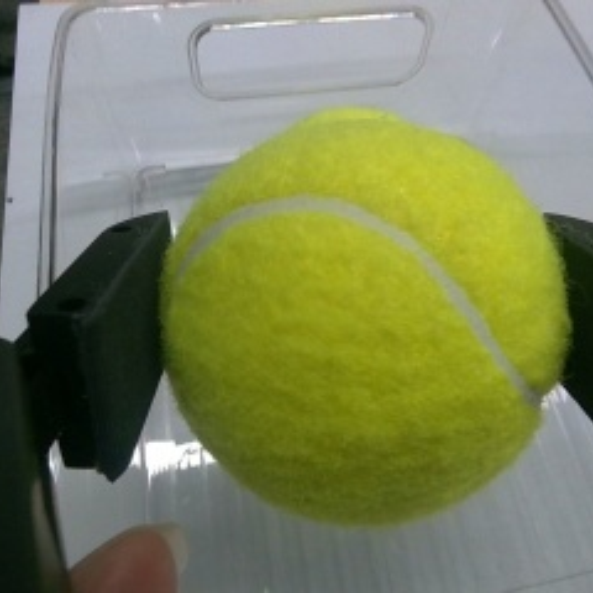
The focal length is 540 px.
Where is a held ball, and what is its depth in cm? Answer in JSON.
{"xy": [364, 317], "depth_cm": 7.6}
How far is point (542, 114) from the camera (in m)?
0.21
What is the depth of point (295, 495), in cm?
8.7
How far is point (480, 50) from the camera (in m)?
0.21
